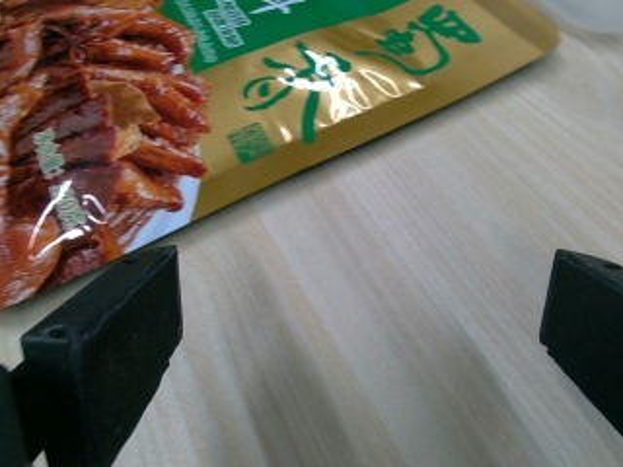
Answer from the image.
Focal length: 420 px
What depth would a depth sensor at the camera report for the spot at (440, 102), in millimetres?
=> Roughly 158 mm.
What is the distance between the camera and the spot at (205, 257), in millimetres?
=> Roughly 140 mm.
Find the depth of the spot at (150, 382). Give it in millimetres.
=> Roughly 78 mm.
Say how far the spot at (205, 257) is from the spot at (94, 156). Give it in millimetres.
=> Roughly 55 mm.
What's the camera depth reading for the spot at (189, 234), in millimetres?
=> Roughly 145 mm.
